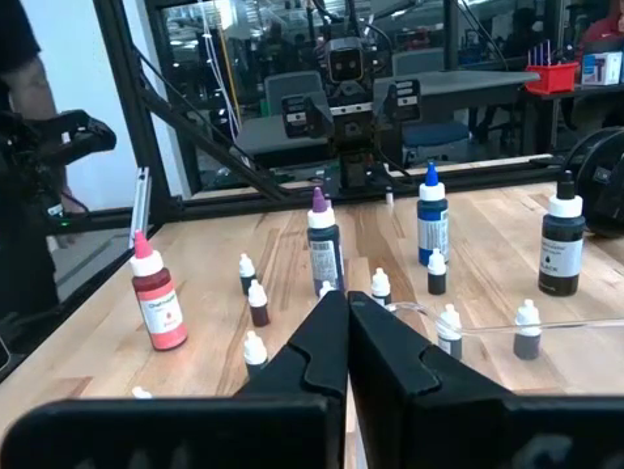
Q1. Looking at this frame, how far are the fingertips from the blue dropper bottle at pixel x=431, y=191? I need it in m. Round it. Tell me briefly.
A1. About 0.39 metres straight-line.

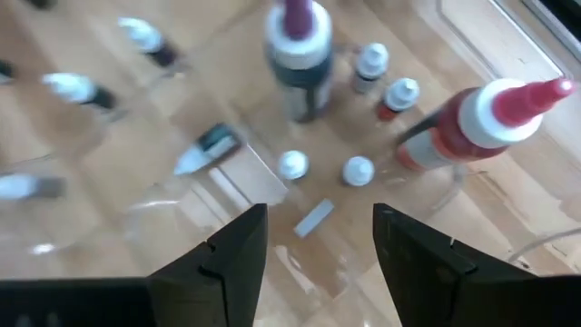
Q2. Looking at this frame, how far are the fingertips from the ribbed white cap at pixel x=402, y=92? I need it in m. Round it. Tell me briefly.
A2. About 0.11 metres straight-line.

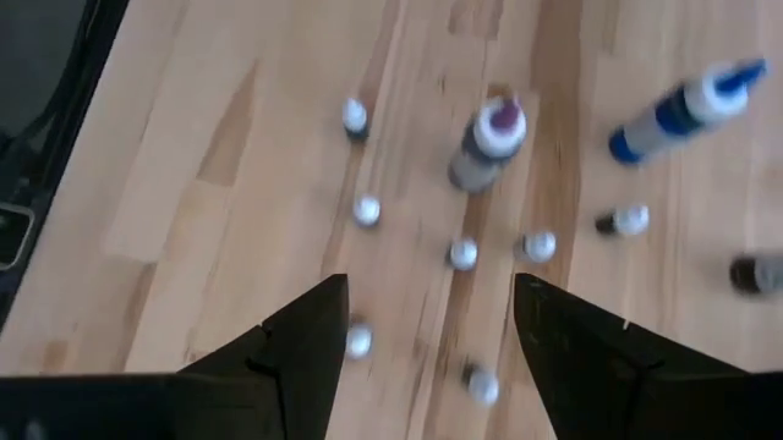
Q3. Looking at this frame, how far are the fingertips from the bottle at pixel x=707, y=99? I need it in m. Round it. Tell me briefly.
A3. About 0.23 metres straight-line.

